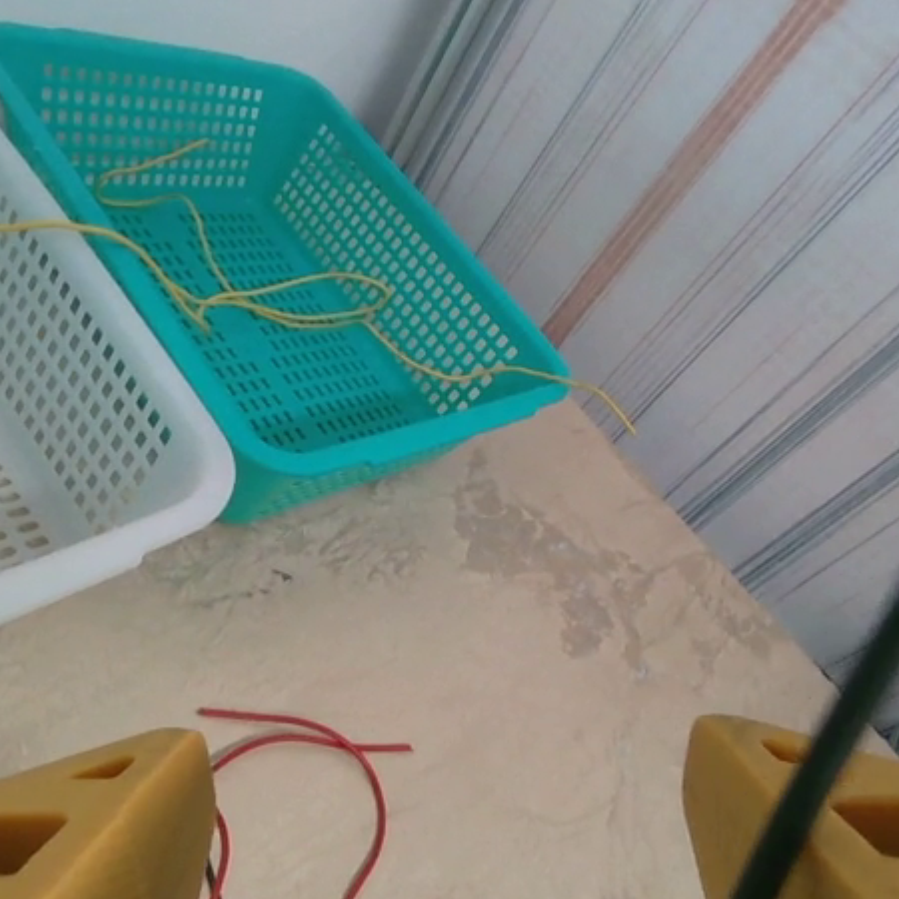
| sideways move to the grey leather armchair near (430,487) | Not found |
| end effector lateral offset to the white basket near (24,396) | Left: 21.2cm |
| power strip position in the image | No power strip visible |
